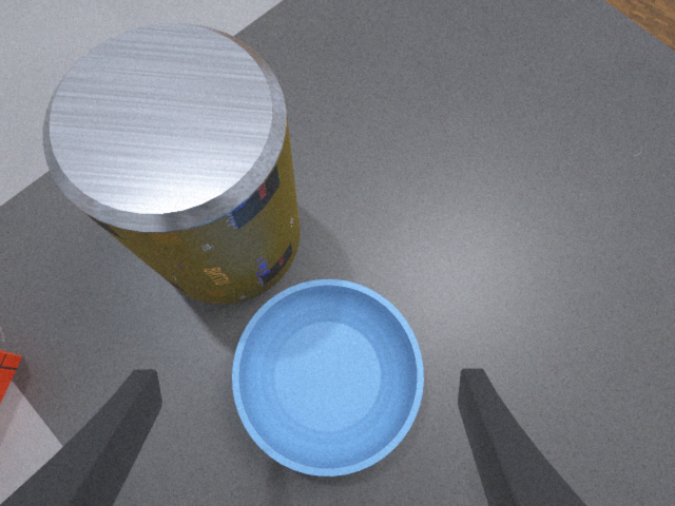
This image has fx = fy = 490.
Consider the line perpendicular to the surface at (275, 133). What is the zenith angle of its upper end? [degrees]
45°.
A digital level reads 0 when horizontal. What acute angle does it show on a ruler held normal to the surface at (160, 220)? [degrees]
45°.
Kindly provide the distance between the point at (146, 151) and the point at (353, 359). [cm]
14 cm.
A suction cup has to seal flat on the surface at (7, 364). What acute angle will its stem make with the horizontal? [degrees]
0°.
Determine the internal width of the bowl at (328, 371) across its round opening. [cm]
8 cm.
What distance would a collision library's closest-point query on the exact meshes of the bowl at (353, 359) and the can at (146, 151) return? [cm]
1 cm.
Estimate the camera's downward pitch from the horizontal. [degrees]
72°.
